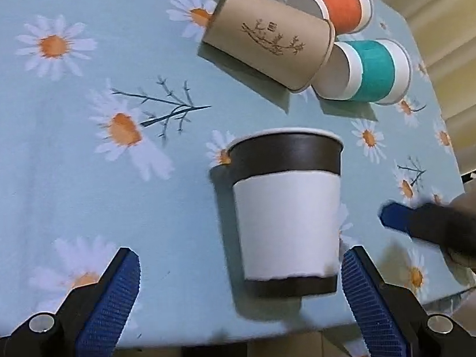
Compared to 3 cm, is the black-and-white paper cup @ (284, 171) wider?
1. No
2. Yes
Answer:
2
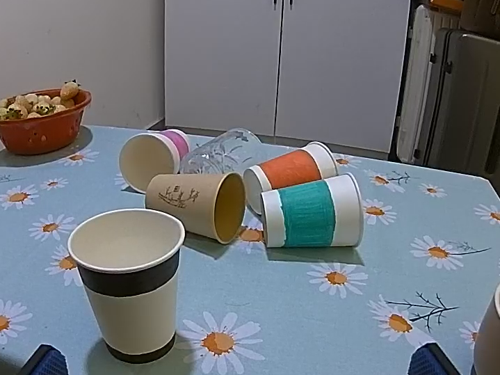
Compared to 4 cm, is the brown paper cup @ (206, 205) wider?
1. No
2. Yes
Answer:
2
